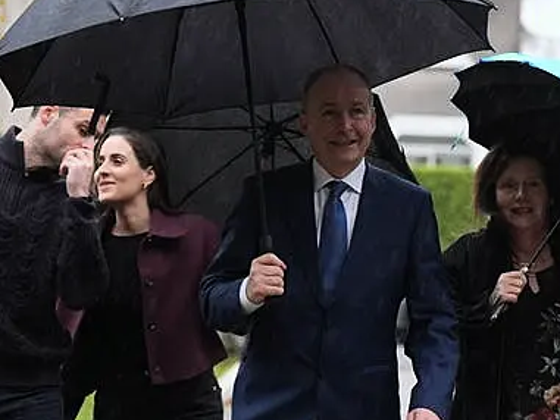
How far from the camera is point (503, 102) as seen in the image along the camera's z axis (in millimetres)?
10282

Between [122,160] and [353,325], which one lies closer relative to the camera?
[353,325]

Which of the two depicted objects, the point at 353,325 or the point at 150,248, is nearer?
the point at 353,325

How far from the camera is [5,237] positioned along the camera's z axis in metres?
9.93

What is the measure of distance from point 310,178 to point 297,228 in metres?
0.24

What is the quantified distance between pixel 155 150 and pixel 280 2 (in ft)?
3.13

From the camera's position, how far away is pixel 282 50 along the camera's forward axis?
36.6 ft

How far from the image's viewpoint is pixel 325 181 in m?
9.65

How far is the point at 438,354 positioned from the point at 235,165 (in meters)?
2.95

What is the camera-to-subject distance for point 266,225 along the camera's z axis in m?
9.53

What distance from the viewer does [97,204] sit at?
11300 mm

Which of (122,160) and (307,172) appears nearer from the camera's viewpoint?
(307,172)

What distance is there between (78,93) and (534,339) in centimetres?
204

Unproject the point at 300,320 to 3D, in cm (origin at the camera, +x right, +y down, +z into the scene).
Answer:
(6, 34, 934)

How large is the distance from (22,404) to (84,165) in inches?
31.9

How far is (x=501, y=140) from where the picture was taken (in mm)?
10529

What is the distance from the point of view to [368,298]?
9343mm

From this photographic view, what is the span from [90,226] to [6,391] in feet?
1.98

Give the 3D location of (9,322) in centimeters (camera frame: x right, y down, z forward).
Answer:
(-87, 36, 988)

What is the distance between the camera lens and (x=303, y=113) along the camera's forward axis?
9931mm

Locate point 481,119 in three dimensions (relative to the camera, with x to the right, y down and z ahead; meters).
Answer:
(0.69, -0.31, 10.53)
